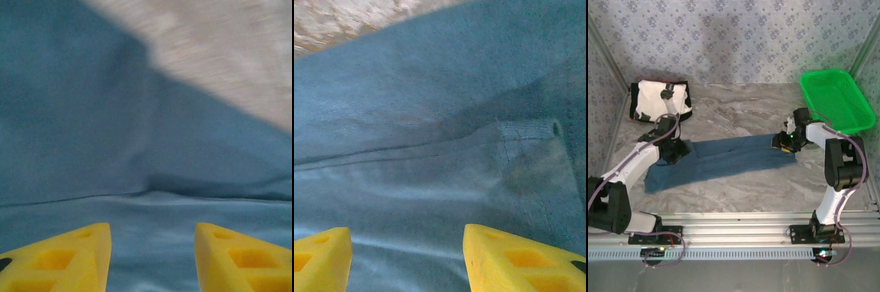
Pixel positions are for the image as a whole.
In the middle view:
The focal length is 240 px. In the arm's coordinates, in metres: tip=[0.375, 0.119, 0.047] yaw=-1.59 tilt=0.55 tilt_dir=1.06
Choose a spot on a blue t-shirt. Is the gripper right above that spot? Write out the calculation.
Blue t-shirt: pixel (392, 116)
Going straight down, the gripper lands at: (436, 205)
Offset right in the picture ≈ -0.024 m
Offset up in the picture ≈ 0.045 m
Picture right, in the arm's axes = (cos(yaw), sin(yaw)) = (cos(-1.59), sin(-1.59)) = (-0.019, -1.000)
Picture up, in the arm's axes = (-sin(yaw), cos(yaw)) = (1.000, -0.019)
Move = offset right × picture right + offset up × picture up = -0.024 × (-0.019, -1.000) + 0.045 × (1.000, -0.019) = (0.045, 0.023) m
Target = tip + move = (0.375, 0.119) + (0.045, 0.023) = (0.420, 0.142) m
Distance to move = √(0.045² + 0.023²) = 0.051 m
Lined up (within 0.02 m)? 0.051 ≥ 0.02, so no
